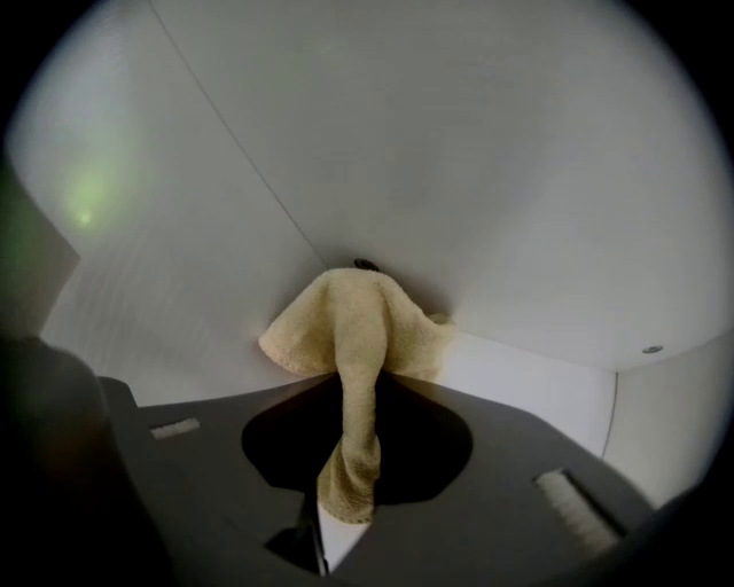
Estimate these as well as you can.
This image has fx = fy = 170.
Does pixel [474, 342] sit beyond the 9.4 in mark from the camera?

no

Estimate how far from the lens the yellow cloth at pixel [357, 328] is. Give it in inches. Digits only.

3.6

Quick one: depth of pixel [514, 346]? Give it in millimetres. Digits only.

104

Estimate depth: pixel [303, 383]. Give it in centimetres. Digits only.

8.1

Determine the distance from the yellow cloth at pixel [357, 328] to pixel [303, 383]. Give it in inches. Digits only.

1.6

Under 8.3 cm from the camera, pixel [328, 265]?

no

